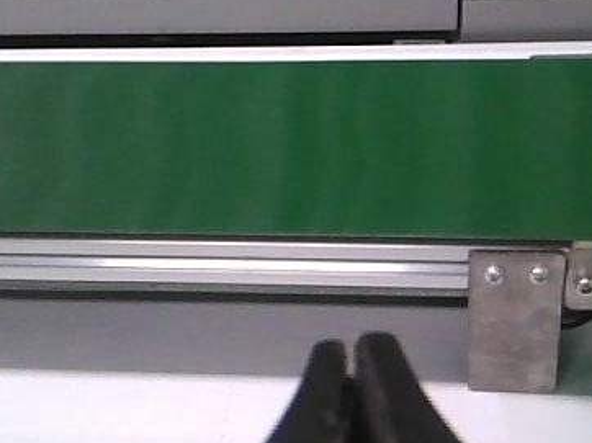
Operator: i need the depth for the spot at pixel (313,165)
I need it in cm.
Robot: 33.3
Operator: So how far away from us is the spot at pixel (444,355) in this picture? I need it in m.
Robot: 0.337
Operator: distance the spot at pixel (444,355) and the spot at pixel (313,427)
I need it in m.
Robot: 0.258
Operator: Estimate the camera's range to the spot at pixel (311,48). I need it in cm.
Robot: 60.8
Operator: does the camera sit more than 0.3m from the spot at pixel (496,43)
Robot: Yep.
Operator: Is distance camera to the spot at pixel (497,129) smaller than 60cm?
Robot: Yep.
